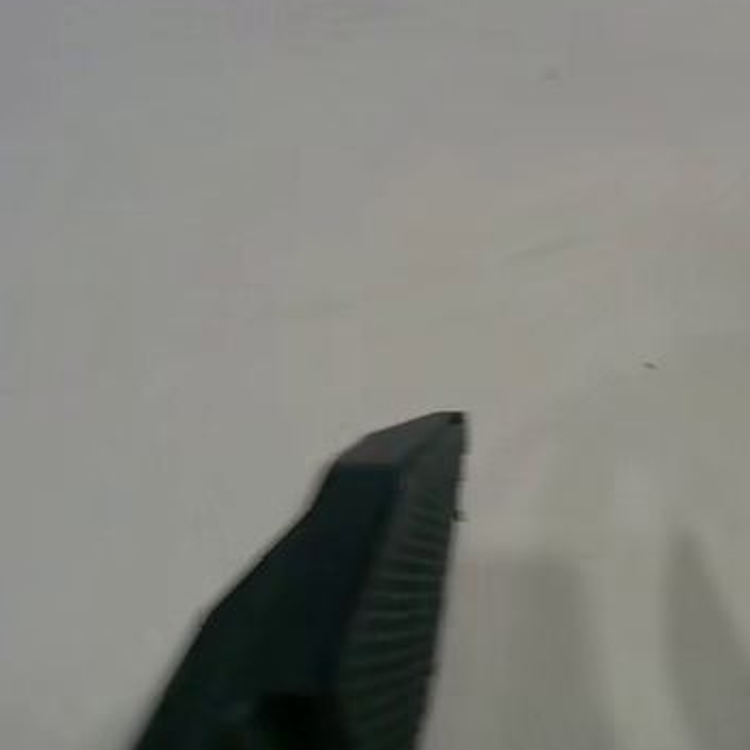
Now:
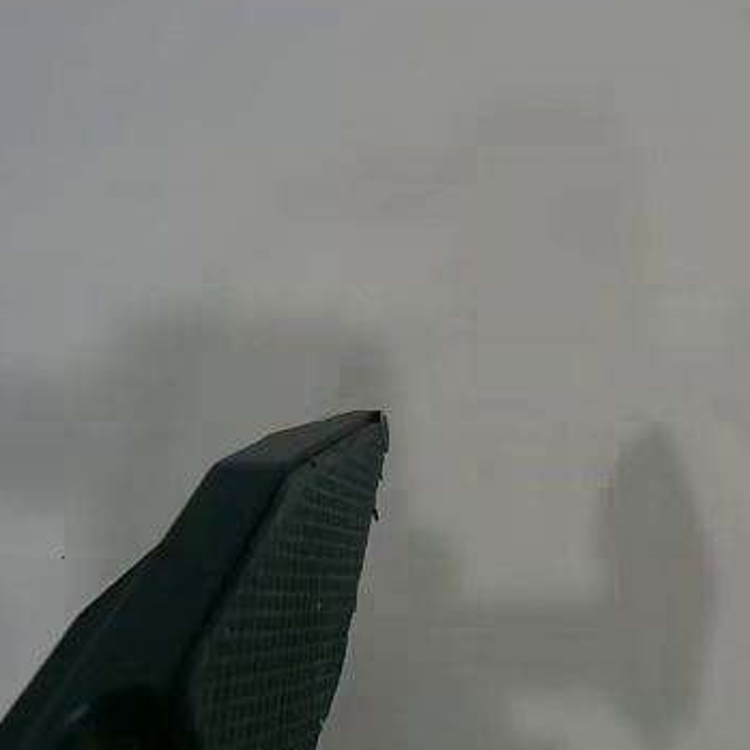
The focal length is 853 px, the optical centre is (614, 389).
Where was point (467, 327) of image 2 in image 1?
[513, 521]
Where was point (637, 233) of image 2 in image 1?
[679, 443]
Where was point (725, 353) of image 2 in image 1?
out of view
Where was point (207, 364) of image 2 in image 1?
hidden
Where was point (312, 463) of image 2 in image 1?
on the gripper
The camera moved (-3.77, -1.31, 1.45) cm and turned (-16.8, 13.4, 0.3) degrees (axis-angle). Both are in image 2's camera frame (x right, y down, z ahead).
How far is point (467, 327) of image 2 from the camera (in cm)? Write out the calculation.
Same point in image 1: (513, 521)
Lens distortion: small
Corrected for the turn = (513, 521) rotated by (16.8, -13.4, -0.3) degrees = (300, 269)
Shift in x = 300 - 467 = -167 px
Pixels from centre = 300 - 614 = -314 px
Depth = (focal length · move right - pixels from centre · move ahead) / shift = (853 · (-3.77) - (-314) · 1.45) / (-167) = (-3215.81 - (-455.3)) / (-167) = -2760.51 / (-167) = 16.5 cm
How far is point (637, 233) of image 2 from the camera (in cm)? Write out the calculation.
Same point in image 1: (679, 443)
Lens distortion: small
Corrected for the turn = (679, 443) rotated by (16.8, -13.4, -0.3) degrees = (475, 188)
Shift in x = 475 - 637 = -162 px
Pixels from centre = 475 - 614 = -139 px
Depth = (focal length · move right - pixels from centre · move ahead) / shift = (853 · (-3.77) - (-139) · 1.45) / (-162) = (-3215.81 - (-201.55)) / (-162) = -3014.26 / (-162) = 18.6 cm
